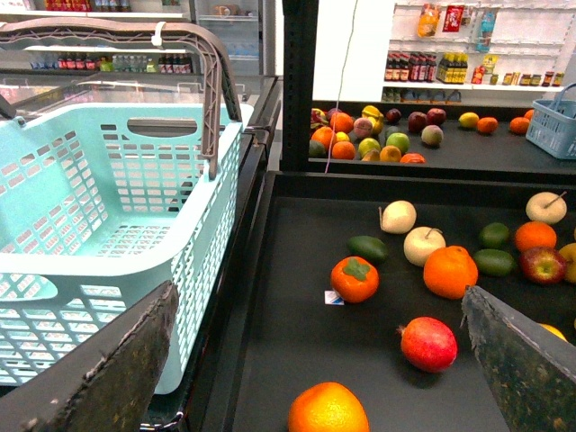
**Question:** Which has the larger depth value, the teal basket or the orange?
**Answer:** The teal basket.

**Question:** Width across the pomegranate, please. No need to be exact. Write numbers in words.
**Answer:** Eight centimetres.

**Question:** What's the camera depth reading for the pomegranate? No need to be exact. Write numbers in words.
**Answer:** Fifty-two centimetres.

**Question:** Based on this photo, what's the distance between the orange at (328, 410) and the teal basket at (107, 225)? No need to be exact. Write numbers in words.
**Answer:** Forty-three centimetres.

